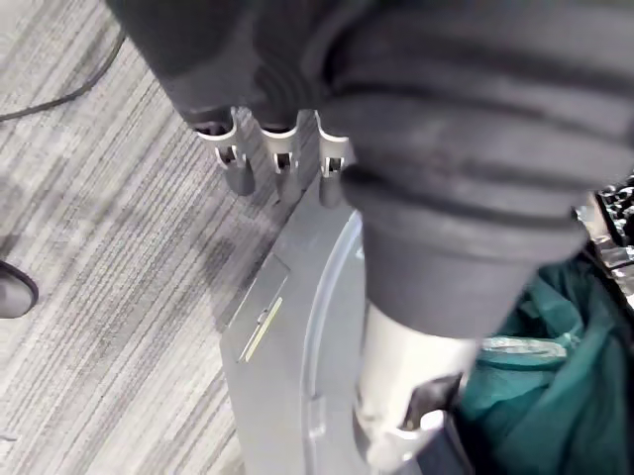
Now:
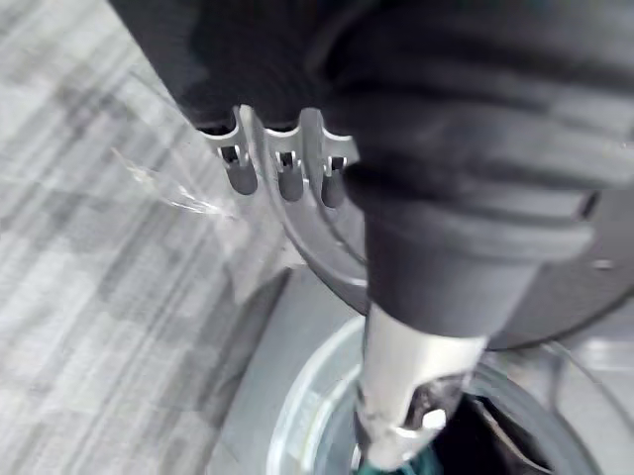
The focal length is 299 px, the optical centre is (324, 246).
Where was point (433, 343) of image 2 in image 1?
on the gripper
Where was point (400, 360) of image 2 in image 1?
on the gripper
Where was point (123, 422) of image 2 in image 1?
[172, 195]
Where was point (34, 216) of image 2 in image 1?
out of view
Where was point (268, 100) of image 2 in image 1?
on the gripper
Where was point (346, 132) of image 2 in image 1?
on the gripper
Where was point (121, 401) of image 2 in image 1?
[171, 169]
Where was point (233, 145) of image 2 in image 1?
on the gripper
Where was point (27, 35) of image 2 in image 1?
out of view
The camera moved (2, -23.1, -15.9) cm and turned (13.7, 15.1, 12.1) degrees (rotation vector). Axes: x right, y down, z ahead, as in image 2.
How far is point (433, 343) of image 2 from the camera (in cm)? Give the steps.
Same point in image 1: it moves with the camera, so can't triangulate
Depth by eye ≈ 6.4 cm
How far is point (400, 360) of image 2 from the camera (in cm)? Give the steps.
Same point in image 1: it moves with the camera, so can't triangulate
Depth by eye ≈ 7.1 cm
